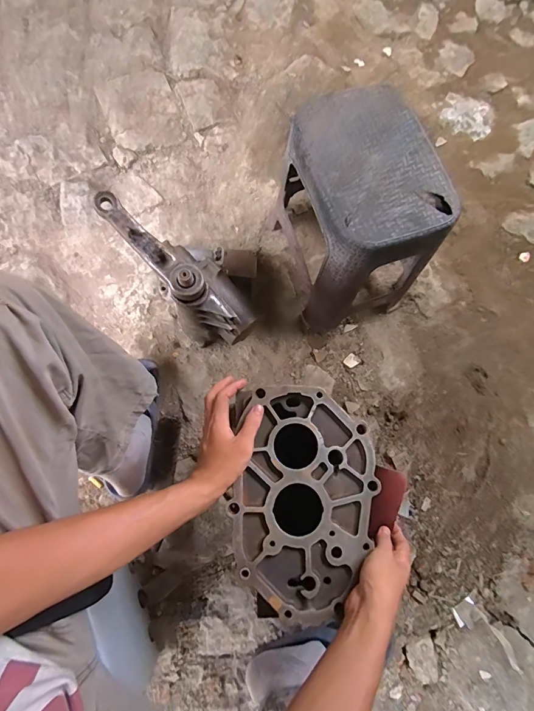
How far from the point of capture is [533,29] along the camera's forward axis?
3.174 feet

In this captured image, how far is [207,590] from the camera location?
62.6 centimetres

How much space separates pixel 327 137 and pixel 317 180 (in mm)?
74

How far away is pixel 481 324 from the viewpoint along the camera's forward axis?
78.7 cm

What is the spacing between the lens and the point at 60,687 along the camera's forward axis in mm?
286

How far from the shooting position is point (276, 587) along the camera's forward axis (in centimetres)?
42.6

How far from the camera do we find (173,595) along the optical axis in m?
0.614

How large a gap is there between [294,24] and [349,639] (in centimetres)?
131.3

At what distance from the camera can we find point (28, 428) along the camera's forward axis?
12.31 inches

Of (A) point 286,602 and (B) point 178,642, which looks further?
(B) point 178,642

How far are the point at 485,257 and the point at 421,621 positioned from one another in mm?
750

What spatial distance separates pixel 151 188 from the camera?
2.767 feet

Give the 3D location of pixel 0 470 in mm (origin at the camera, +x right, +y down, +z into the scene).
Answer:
(-223, 96, 303)

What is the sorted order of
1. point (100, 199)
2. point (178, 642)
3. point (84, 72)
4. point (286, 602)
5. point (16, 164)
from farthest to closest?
point (84, 72)
point (16, 164)
point (178, 642)
point (100, 199)
point (286, 602)

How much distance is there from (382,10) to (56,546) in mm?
1377

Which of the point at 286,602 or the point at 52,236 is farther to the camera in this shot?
the point at 52,236

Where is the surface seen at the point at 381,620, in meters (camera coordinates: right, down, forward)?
(0.118, 0.274, 0.373)

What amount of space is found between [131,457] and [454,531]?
60.2 centimetres

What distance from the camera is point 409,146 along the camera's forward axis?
1.803ft

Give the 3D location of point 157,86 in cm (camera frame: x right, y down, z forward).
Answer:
(-27.0, -66.7, 89.5)

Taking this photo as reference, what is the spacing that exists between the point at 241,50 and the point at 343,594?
1.214 meters

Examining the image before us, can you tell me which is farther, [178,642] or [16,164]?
[16,164]

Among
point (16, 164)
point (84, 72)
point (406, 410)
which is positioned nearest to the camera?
point (406, 410)
